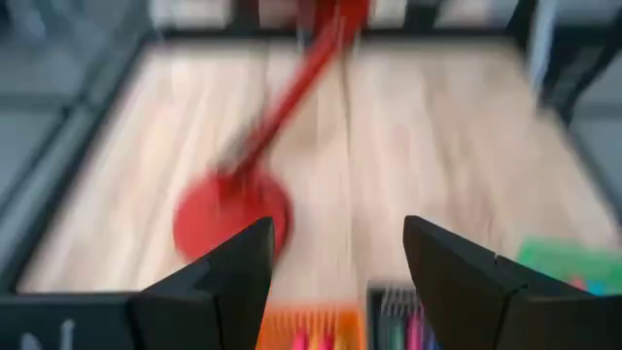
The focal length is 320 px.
**Question:** Distance the end effector must still advance to draw even with the orange bin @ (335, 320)?
[a] 10 centimeters
[b] 16 centimeters
**Answer:** b

**Question:** From the hand camera, give the orange bin's vertical offset from the gripper centerline.
[a] up 19 centimeters
[b] down 19 centimeters
**Answer:** b

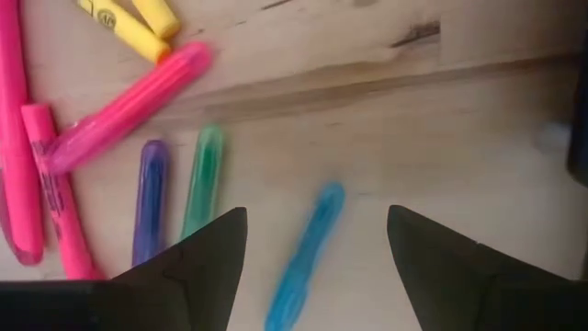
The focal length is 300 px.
**Question:** Distance the end effector must still advance to draw even with the pink marker @ (107, 125)? Round it.
**Answer:** 2 centimeters

**Question:** From the hand camera, give the pink marker @ (107, 125)'s vertical offset from the gripper centerline.
[a] up 3 centimeters
[b] down 3 centimeters
**Answer:** a

